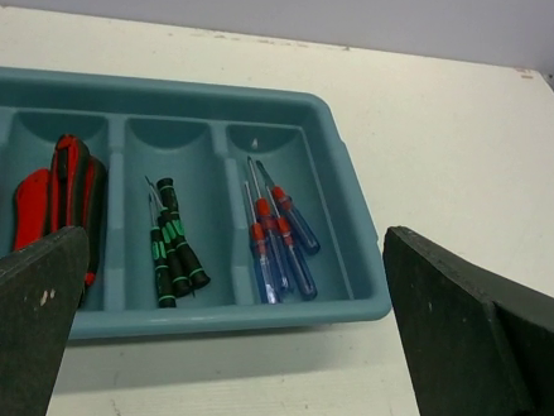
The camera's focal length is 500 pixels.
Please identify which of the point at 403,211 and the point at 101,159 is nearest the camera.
point at 101,159
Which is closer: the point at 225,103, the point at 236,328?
point at 236,328
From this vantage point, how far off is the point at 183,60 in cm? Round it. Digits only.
73
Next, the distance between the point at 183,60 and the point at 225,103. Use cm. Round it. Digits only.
20
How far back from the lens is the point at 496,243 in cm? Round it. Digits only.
69
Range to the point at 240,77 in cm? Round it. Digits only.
74
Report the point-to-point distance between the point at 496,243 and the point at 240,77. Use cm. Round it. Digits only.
44
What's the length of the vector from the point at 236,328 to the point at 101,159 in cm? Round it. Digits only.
25
